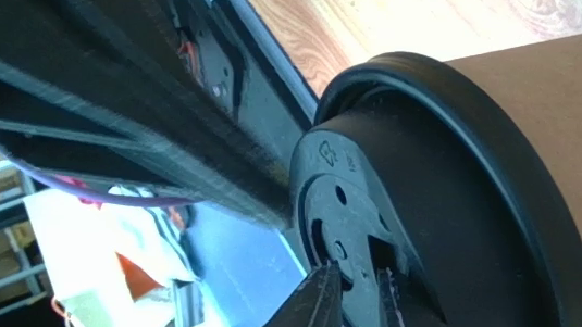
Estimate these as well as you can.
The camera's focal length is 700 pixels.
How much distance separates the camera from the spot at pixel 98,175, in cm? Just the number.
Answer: 19.7
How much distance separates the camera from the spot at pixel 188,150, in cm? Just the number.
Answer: 16.6
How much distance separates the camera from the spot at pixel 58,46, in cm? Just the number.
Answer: 15.2
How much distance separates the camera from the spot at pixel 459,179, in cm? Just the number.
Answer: 12.0
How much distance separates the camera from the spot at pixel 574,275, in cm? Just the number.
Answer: 11.3
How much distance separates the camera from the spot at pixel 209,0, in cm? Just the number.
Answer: 49.8
